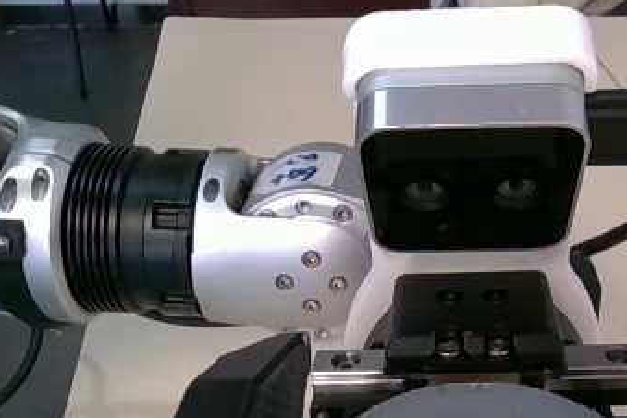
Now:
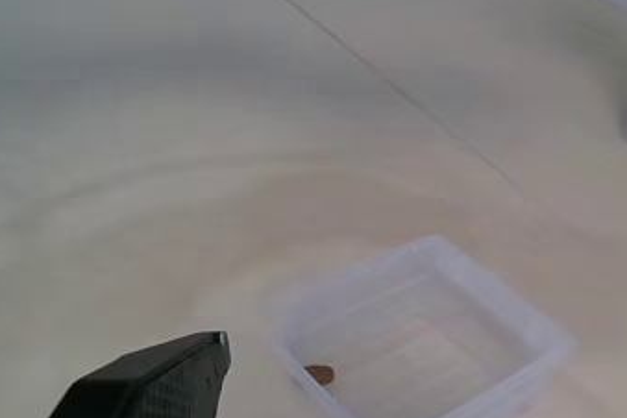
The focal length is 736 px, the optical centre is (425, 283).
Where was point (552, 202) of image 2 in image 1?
out of view
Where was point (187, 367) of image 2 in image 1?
on the gripper
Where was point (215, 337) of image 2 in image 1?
on the gripper
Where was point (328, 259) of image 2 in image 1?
out of view
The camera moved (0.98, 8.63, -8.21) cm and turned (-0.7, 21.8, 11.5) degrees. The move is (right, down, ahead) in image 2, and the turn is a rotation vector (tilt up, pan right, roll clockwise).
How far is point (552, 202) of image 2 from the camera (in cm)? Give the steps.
Same point in image 1: out of view, so can't triangulate
Estimated depth ≈ 50.8 cm
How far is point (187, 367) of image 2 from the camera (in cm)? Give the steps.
Same point in image 1: it moves with the camera, so can't triangulate
Estimated depth ≈ 8.9 cm
